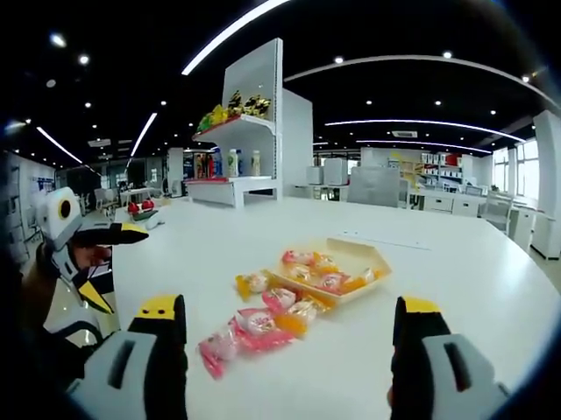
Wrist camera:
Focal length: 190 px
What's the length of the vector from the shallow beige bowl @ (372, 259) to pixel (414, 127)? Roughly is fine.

Somewhere around 6.0 meters.

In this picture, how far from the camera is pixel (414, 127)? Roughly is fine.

It's 4.3 meters away.

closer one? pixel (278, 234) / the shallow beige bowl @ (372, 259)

I'd say the shallow beige bowl @ (372, 259).

